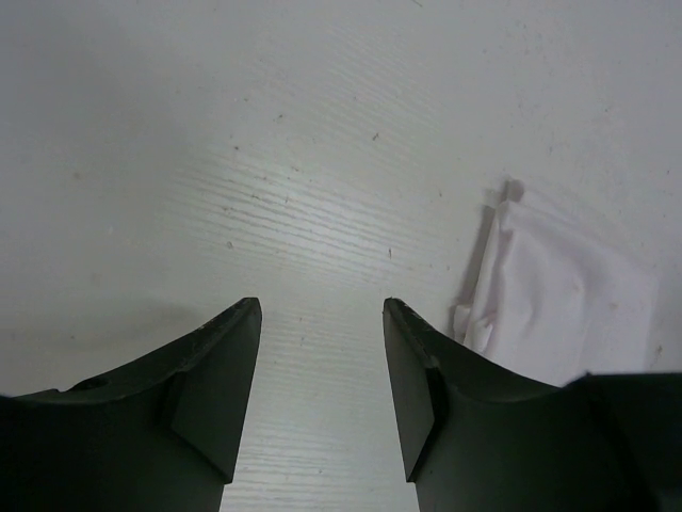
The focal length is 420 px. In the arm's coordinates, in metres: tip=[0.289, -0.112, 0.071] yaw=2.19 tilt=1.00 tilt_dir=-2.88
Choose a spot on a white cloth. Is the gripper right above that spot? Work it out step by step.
White cloth: at (562, 308)
Spot straight below the gripper: (264, 299)
Offset right in the picture ≈ 0.226 m
Offset up in the picture ≈ -0.014 m
Picture right, in the arm's axes = (cos(yaw), sin(yaw)) = (cos(2.19), sin(2.19)) = (-0.580, 0.814)
Picture up, in the arm's axes = (-sin(yaw), cos(yaw)) = (-0.814, -0.580)
Move = offset right × picture right + offset up × picture up = 0.226 × (-0.580, 0.814) + (-0.014) × (-0.814, -0.580) = (-0.120, 0.192) m
New position = tip + move = (0.289, -0.112) + (-0.120, 0.192) = (0.169, 0.080) m
Distance to move = √((-0.120)² + 0.192²) = 0.226 m
Lined up (within 0.02 m)? 0.226 ≥ 0.02, so no
